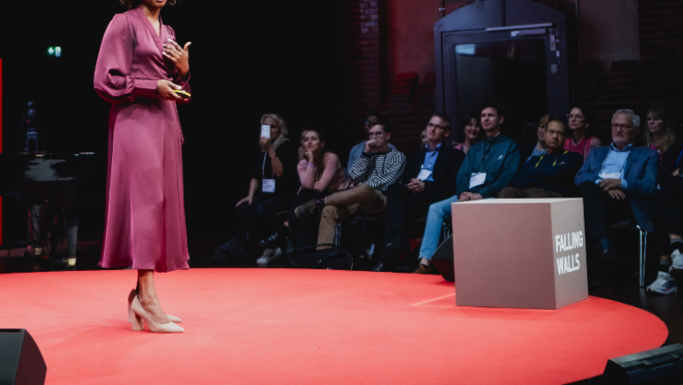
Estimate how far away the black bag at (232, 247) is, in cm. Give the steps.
Edges: (212, 255), (251, 255)
Actual span: about 30.0 cm
Span in the image = 251 - 212 = 39 px
Focal length: about 880 px
Depth = focal length * actual span / span in the image = 880 * 30.0 / 39 = 676.9 cm
